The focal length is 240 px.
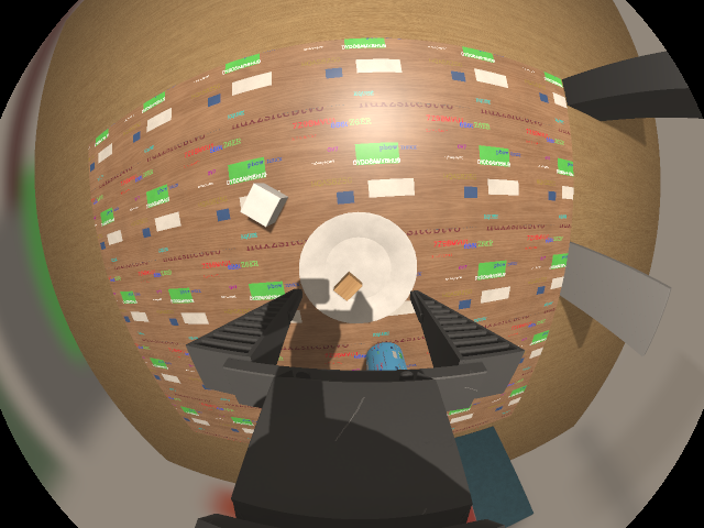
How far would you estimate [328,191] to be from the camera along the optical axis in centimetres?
35.2

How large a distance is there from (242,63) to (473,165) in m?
0.437

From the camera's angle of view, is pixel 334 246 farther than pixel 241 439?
No

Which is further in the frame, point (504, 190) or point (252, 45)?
point (252, 45)

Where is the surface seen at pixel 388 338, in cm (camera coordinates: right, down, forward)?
(7.1, 14.4, 43.9)

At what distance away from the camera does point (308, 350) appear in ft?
1.464

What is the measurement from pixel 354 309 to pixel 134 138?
0.585 m

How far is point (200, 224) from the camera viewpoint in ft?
1.189

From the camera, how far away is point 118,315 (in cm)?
149.9

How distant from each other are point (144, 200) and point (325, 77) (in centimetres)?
41.8

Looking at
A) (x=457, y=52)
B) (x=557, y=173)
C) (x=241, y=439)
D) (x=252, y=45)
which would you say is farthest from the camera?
(x=252, y=45)

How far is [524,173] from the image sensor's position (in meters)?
0.338

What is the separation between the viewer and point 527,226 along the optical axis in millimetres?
370

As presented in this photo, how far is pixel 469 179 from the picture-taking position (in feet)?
1.135

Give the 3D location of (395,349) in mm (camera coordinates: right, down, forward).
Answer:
(82, 160, 421)

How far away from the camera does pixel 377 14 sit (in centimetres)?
85.9

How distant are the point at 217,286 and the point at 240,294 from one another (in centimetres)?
5.1
